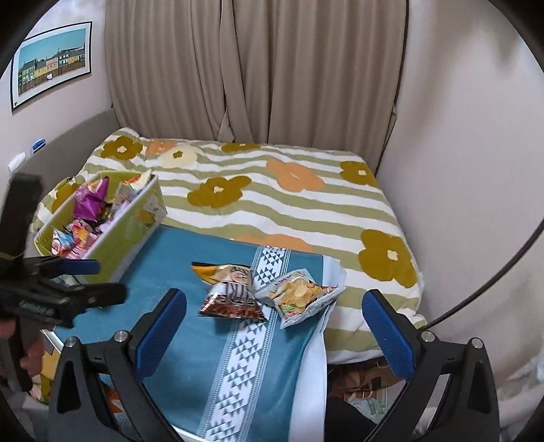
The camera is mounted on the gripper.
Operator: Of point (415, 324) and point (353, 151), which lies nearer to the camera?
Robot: Point (415, 324) is closest.
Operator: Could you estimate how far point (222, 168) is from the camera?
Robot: I'd say 105.3 centimetres.
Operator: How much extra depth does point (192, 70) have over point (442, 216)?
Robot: That's about 40.2 centimetres.
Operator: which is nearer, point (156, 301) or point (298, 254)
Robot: Looks like point (156, 301).
